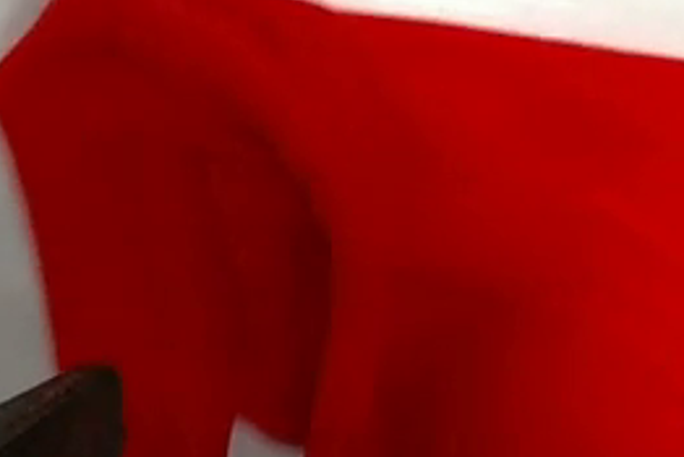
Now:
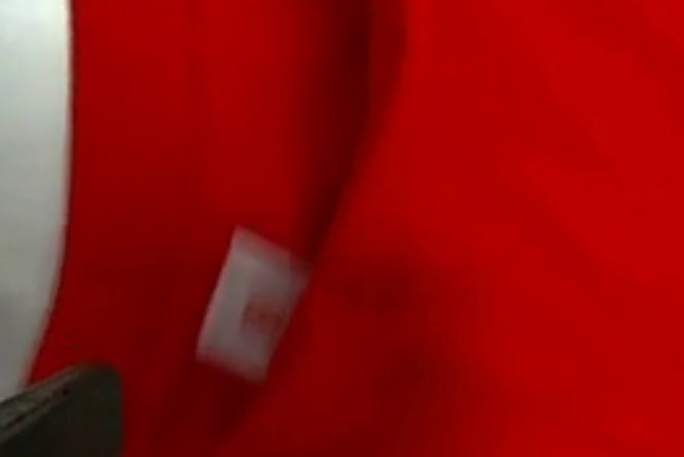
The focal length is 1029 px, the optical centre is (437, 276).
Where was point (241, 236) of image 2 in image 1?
moved
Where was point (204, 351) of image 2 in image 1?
moved
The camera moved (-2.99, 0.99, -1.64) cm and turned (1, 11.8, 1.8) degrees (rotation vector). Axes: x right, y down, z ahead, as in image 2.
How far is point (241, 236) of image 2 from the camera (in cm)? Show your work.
Match in image 1: it moved, so can't triangulate
Depth by eye ≈ 19.5 cm
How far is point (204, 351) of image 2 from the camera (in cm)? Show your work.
Match in image 1: it moved, so can't triangulate
Depth by eye ≈ 19.8 cm
